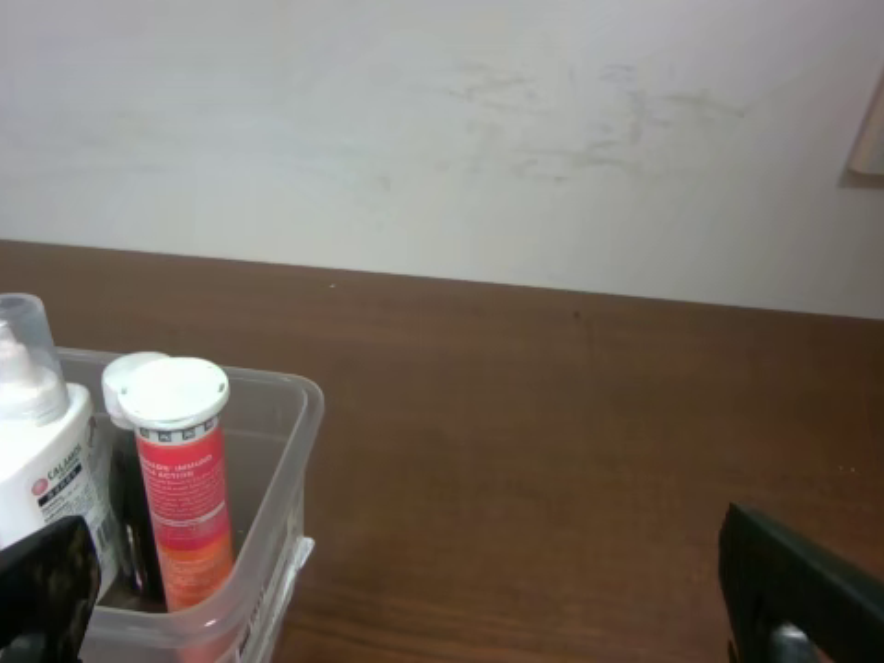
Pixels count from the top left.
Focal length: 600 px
Identify whether the white bottle near 34,459 is left or right of the gripper in the image. Tell me briefly. Answer: Hmm, left.
How far sideways must you move the gripper to be aligned with the orange tube near 179,488 in cm? Tell me briefly. Answer: Just about 6.8 centimetres to the left.
Find the distance between the orange tube near 179,488 and the camera. (Unit: cm) Answer in a sentence. Answer: It's 19.7 centimetres away.
